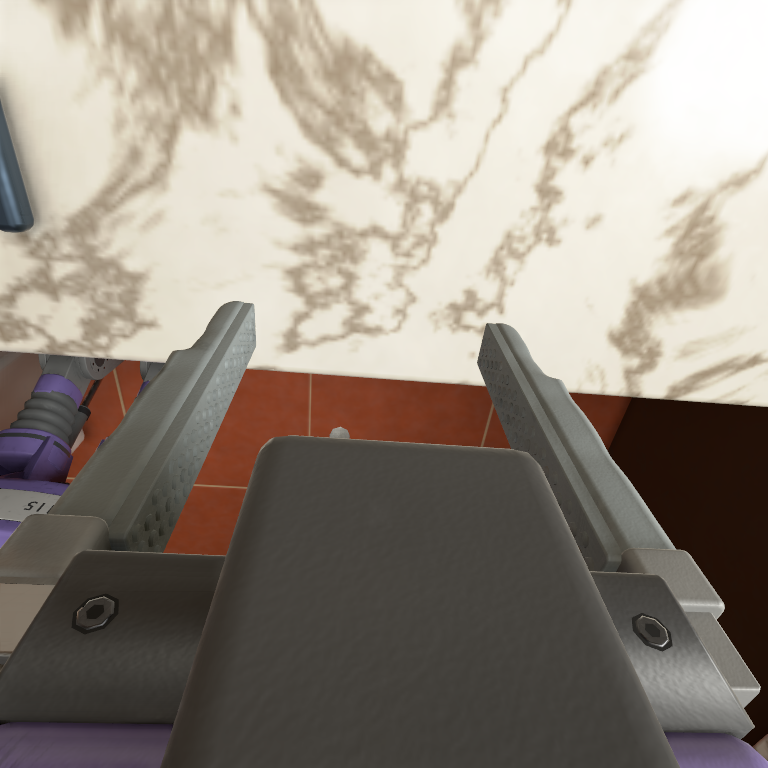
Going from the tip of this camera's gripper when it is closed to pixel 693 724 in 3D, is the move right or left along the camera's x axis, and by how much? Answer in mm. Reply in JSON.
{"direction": "right", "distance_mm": 38}

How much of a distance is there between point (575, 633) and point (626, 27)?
0.370 meters

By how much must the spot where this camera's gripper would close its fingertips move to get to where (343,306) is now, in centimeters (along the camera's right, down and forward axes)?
(-2.8, -4.5, 20.8)

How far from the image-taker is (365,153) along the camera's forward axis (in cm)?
31.8

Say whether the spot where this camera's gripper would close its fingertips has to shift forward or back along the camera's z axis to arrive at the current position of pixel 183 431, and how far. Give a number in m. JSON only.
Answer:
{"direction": "back", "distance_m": 0.069}

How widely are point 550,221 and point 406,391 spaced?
1170 mm

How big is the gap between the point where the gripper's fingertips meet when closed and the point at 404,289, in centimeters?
21.1

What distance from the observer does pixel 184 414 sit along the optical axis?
0.104 m

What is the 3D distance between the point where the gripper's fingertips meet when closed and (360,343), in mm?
228

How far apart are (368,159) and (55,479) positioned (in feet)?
2.735

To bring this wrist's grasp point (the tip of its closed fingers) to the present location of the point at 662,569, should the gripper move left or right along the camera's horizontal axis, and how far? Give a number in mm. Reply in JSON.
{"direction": "right", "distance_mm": 52}

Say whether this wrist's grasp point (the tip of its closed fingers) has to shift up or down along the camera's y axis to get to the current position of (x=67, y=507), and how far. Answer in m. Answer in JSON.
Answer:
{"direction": "down", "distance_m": 0.039}

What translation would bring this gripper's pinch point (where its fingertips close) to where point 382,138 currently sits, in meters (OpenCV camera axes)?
(0.004, -0.147, 0.146)

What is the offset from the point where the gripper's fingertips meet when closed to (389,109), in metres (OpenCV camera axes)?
(0.008, -0.162, 0.137)

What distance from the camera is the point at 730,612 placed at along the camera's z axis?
1092mm

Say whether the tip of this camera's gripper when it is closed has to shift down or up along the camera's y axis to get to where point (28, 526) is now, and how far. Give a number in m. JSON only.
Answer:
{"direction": "down", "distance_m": 0.040}

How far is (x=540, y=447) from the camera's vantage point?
11.3cm

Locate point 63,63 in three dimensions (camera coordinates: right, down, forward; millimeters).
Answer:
(-198, -198, 287)

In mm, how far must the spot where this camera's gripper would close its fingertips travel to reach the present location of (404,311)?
217

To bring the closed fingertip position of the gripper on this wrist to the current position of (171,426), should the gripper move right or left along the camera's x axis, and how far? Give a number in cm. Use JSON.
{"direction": "left", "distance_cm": 4.1}
